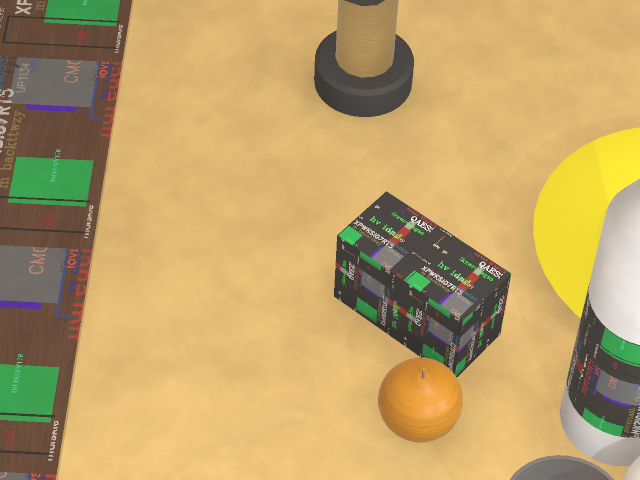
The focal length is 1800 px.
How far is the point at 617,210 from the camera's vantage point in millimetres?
1205

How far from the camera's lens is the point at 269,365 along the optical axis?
1.416m

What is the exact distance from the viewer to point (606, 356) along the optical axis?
1.275m

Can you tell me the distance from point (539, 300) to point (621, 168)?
158 mm

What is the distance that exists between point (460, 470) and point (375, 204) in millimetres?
219

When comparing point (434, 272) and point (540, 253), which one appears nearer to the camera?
point (434, 272)

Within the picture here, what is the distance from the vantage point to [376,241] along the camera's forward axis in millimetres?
1394

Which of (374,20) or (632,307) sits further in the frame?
(374,20)

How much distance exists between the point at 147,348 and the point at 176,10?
15.07 inches

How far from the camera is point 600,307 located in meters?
1.251

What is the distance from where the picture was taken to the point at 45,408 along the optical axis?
2.335 metres

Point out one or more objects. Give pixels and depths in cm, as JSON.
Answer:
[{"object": "box", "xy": [420, 283], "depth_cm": 136.9}]

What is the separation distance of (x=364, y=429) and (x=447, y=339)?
94mm

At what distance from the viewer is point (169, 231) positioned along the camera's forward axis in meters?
1.499

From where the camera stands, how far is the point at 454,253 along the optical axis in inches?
54.67

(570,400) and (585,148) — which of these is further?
(585,148)

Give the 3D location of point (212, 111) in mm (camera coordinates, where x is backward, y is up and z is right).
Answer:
(-1585, 113, -95)

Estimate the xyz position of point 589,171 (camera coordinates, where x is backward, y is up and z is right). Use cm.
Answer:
(-153.7, 5.8, 23.0)
